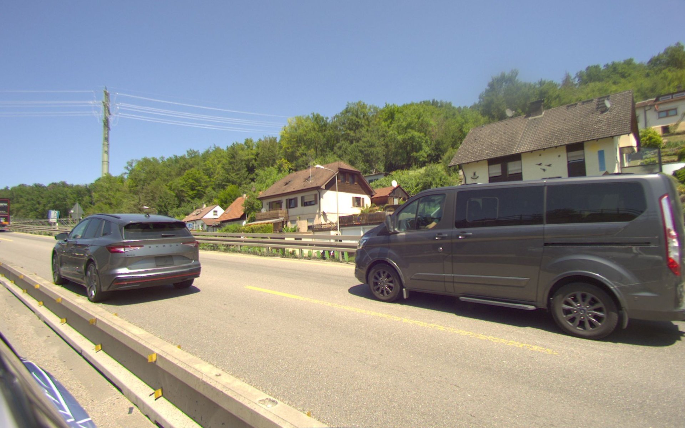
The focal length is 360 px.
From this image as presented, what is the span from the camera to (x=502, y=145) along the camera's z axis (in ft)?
111

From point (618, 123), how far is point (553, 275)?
30685mm

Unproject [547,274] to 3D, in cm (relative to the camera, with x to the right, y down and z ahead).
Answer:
(268, 77, 454)

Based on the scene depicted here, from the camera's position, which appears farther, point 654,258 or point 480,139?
point 480,139

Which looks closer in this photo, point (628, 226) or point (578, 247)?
point (628, 226)

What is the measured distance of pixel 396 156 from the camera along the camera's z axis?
79.3 metres

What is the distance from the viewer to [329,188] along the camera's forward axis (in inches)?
1643

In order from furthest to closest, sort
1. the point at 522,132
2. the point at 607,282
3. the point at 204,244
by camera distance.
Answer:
the point at 522,132 → the point at 204,244 → the point at 607,282

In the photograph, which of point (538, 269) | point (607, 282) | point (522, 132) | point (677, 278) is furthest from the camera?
point (522, 132)

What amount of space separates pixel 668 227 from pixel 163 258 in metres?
6.29

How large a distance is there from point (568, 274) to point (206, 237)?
5.04m

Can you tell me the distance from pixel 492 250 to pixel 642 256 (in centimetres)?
159

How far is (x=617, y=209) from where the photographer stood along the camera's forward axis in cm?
436

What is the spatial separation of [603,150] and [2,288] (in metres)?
35.0

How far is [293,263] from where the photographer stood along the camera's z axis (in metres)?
11.9

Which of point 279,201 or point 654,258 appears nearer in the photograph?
point 654,258

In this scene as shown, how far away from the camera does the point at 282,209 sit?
45.8 meters

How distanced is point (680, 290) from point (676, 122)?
59.1 m

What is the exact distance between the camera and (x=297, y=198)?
43751mm

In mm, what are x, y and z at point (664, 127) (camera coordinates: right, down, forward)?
(43000, -10960, 46806)

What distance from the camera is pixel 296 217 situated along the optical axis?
143ft

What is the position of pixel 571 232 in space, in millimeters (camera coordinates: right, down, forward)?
(2860, 227, 4346)

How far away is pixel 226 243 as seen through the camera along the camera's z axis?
5.83 meters
